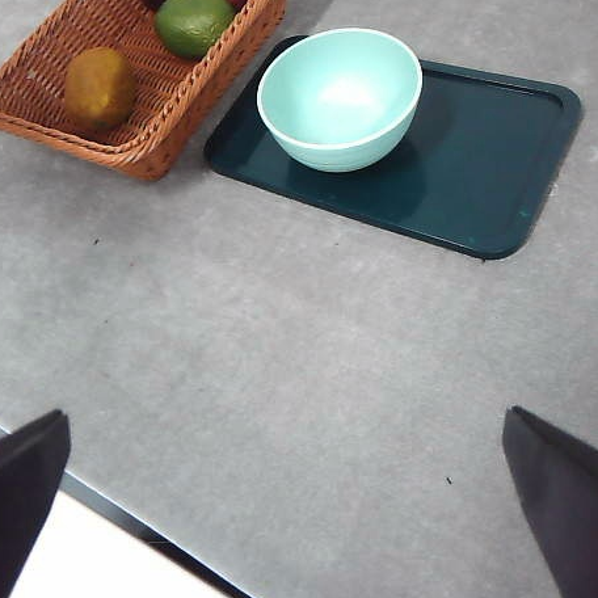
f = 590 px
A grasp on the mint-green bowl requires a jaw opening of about twelve centimetres.
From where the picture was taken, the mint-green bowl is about forty-eight centimetres away.
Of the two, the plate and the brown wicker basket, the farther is the brown wicker basket.
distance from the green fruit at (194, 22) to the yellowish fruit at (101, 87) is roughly ten centimetres
